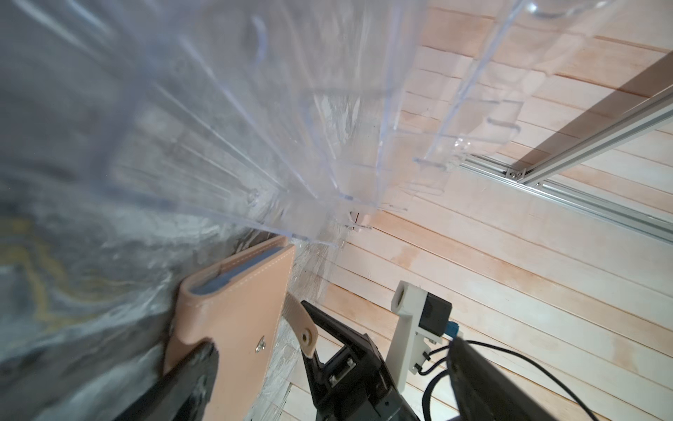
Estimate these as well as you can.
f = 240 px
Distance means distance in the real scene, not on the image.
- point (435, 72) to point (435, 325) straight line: 44.5 centimetres
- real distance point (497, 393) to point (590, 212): 82.2 centimetres
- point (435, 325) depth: 20.8 centimetres
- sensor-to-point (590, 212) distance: 60.3 centimetres
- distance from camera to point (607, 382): 56.7 centimetres
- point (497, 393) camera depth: 6.6 centimetres
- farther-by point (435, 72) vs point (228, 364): 33.7 centimetres
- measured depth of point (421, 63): 45.2 centimetres
